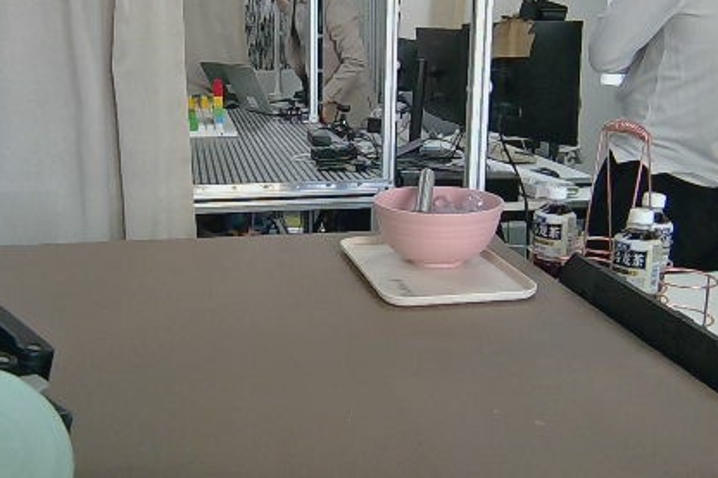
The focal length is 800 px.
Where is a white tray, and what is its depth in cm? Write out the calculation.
Position in the image: (484, 278)
Endpoints: (358, 267), (536, 289)
Span in the image = √((536 - 358)² + (289 - 267)²) = 179 px
Real span ≈ 26.0 cm
Depth = focal length × real span / span in the image = 800 × 26.0 / 179 = 116.2 cm
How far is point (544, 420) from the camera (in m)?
0.75
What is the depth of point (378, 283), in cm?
113.5
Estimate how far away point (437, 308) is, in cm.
105.4
